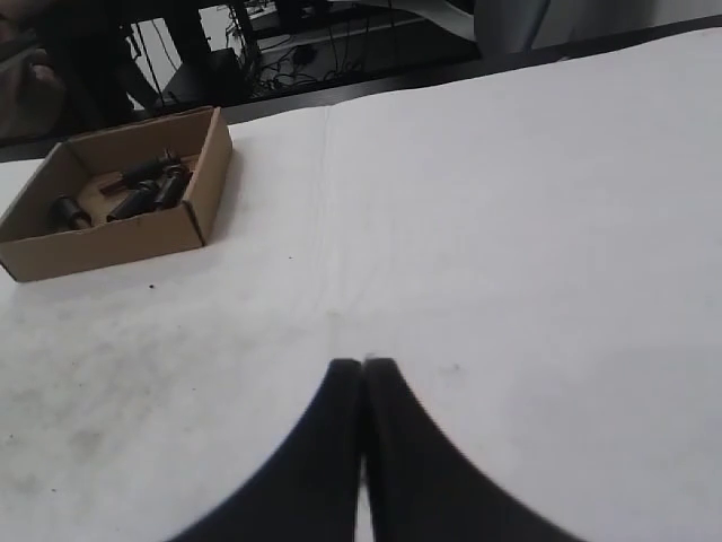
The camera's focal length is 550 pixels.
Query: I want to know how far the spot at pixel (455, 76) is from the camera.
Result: 54.9 cm
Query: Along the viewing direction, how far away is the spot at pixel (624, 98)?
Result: 45.3 cm
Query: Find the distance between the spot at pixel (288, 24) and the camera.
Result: 289.5 cm
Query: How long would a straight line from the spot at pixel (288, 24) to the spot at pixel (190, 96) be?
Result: 142.4 cm
